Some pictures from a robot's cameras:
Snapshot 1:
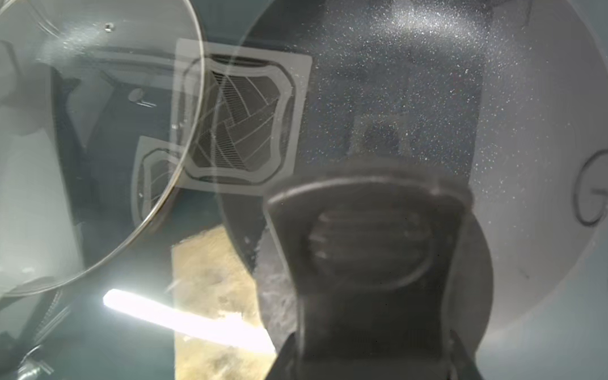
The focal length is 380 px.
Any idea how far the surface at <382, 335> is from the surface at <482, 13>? Just about 30.2 cm.
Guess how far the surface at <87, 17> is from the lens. About 44.0 cm.
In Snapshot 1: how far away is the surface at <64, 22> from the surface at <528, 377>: They're about 56.3 cm apart.
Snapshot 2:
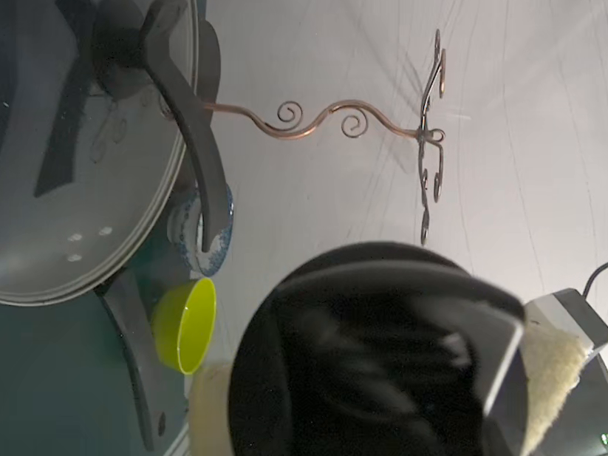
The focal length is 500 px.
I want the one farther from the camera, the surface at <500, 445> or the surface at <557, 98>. My answer is the surface at <557, 98>.
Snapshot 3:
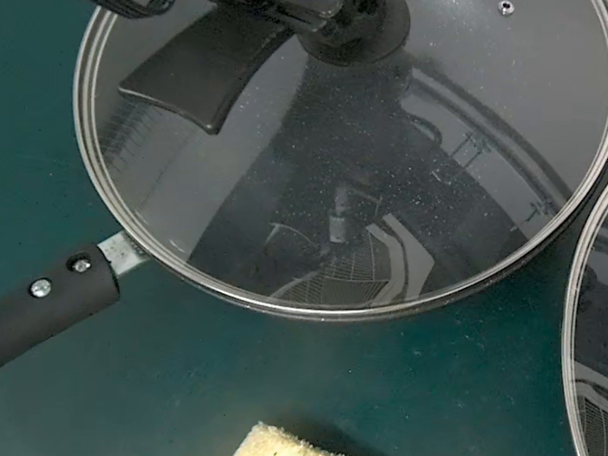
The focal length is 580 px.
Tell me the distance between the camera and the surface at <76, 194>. The surface at <76, 194> sits about 46.4 cm away.
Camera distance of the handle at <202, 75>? About 25.7 cm.
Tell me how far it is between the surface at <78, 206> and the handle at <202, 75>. Somewhere around 23.3 cm.
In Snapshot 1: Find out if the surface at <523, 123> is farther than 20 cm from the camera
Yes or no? yes
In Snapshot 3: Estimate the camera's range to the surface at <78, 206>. Depth: 45.9 cm.
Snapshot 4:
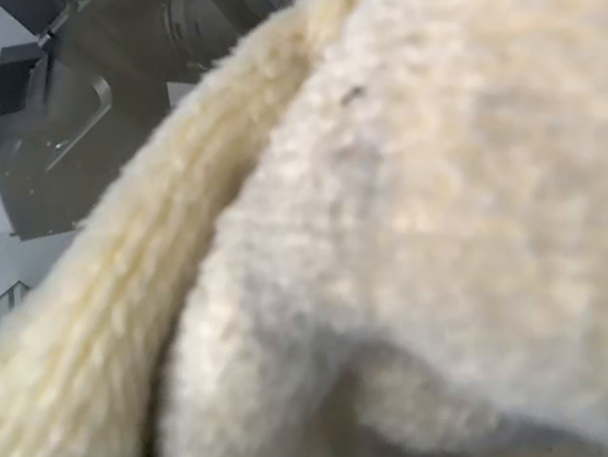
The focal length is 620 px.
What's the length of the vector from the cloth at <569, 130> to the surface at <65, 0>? 18.3 cm or so.
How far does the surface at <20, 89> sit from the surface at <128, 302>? ~18.6 cm
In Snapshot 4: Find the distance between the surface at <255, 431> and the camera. Around 6.6 cm.
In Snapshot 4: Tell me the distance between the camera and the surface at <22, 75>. Looks like 22.4 cm.
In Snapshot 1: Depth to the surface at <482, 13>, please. It's roughly 29.1 cm from the lens.
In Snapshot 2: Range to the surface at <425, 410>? 8.1 cm, roughly.
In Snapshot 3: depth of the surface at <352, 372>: The surface at <352, 372> sits about 36.0 cm away.
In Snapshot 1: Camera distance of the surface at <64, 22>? Its depth is about 44.8 cm.
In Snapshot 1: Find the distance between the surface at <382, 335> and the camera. Depth: 7.7 cm.
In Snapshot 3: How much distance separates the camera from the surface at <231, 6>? 26.6 cm from the camera.
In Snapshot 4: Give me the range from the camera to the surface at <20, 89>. 22.0 cm.
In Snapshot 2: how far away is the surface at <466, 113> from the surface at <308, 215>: That's roughly 27.4 cm.
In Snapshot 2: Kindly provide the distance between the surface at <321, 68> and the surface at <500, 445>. Close to 67.6 cm.
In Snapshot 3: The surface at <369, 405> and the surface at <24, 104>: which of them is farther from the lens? Farther: the surface at <24, 104>
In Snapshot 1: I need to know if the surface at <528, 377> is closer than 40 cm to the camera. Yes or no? yes
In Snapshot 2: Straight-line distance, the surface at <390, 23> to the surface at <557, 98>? Around 26.6 cm, point to point.
